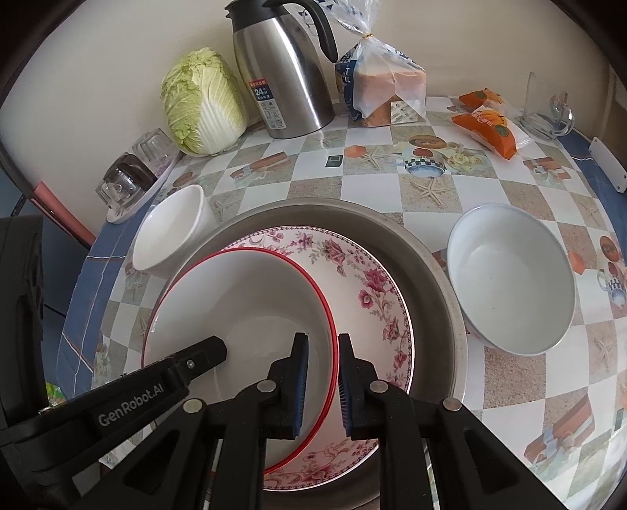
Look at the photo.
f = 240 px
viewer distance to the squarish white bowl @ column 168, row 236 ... 278 mm.
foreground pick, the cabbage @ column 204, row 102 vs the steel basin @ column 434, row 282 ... The steel basin.
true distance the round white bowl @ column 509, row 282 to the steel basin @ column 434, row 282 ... 91 mm.
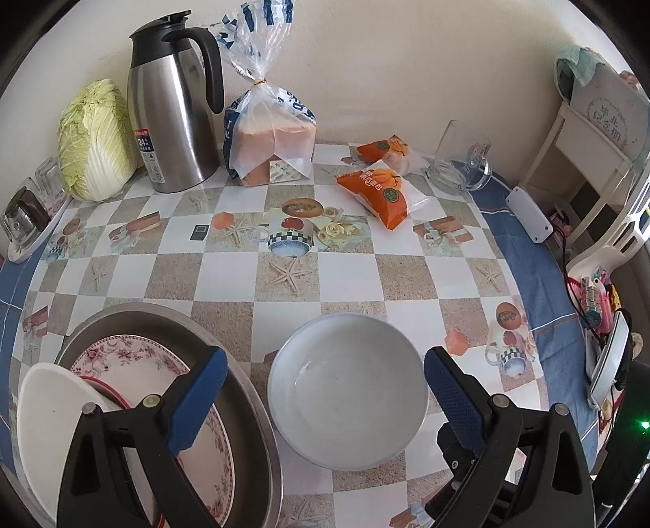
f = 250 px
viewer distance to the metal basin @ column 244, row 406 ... 139 mm.
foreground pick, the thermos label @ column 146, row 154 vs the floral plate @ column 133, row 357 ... The floral plate.
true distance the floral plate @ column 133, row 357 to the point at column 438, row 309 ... 305 mm.
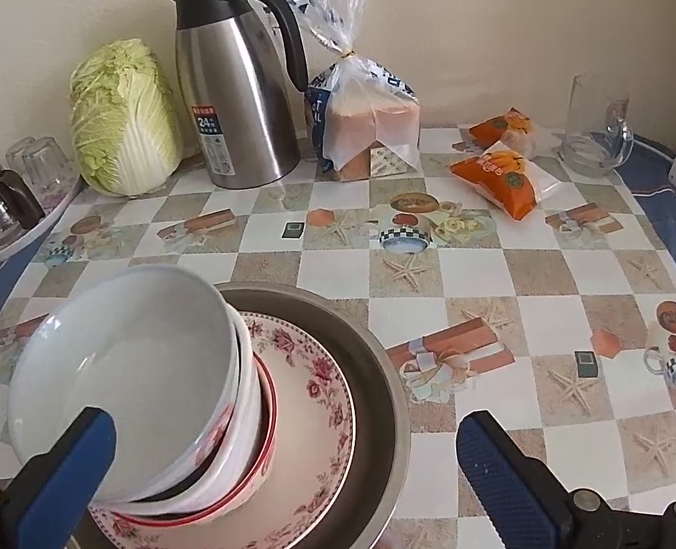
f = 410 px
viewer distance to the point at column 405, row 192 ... 458 mm.
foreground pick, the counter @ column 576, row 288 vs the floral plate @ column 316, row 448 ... The floral plate.
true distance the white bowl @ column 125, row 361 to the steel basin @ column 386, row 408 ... 142 mm.
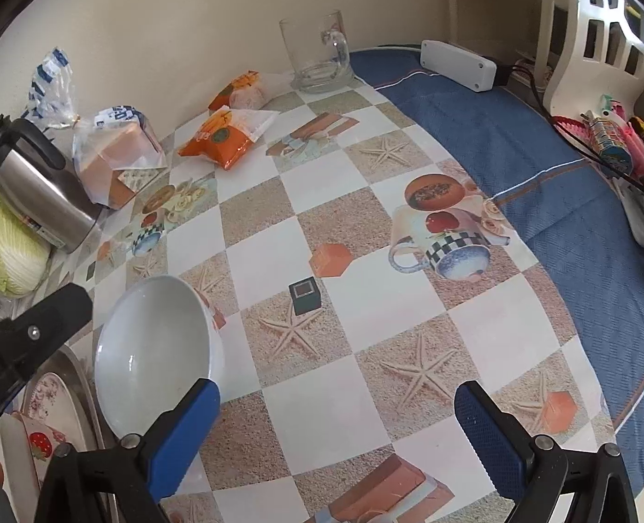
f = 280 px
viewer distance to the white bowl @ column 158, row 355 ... 179 mm.
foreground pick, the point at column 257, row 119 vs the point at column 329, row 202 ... The point at column 329, row 202.
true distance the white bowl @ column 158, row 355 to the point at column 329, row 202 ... 182 mm.
